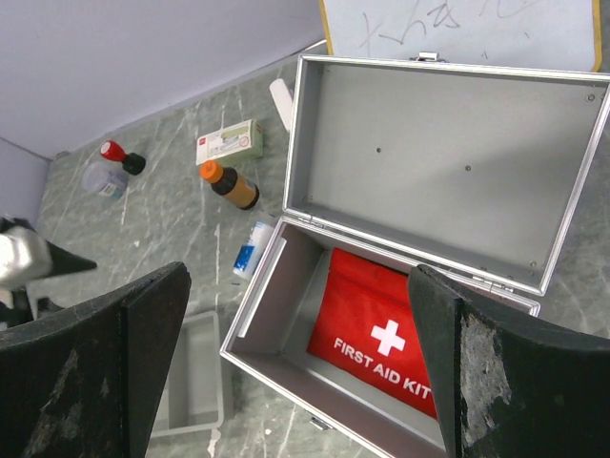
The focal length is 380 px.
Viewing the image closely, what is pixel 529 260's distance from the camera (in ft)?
1.016

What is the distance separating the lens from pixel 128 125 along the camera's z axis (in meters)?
0.806

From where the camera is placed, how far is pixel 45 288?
73.7cm

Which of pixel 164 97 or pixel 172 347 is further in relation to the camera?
pixel 164 97

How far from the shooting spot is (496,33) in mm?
432

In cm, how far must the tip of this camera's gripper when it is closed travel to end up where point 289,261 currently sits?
28.0

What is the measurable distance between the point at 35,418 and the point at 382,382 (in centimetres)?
37.3

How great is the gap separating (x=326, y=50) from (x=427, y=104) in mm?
362

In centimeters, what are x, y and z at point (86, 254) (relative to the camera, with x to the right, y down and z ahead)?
(-43.7, 5.4, 71.8)

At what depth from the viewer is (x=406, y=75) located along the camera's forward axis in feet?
1.103

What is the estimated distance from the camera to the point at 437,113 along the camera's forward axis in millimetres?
330

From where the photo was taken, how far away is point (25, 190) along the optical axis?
84.7cm

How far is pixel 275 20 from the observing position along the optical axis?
0.611 meters

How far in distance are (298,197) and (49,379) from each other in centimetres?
35.7

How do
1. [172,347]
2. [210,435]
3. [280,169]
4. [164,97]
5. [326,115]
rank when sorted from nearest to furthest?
[172,347] < [326,115] < [210,435] < [280,169] < [164,97]

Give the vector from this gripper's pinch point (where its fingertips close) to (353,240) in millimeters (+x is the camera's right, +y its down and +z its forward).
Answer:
(43, -3, 213)

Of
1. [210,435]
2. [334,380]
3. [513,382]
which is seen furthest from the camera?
[210,435]

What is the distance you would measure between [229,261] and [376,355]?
272 millimetres

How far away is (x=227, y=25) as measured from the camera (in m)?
0.613

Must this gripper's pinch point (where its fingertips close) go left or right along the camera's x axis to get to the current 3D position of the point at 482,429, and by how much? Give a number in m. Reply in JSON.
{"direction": "right", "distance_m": 0.044}

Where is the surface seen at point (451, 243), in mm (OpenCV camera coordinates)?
(130, 16, 348)

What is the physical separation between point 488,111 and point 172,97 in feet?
2.107

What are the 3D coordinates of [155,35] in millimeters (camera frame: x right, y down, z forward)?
(-261, -318, 620)

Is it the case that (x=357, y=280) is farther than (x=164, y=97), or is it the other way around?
(x=164, y=97)

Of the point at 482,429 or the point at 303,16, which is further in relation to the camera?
the point at 303,16

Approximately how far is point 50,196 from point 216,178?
0.569 m

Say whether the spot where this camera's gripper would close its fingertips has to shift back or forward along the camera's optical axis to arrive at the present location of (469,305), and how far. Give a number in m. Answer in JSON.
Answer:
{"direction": "back", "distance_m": 0.052}
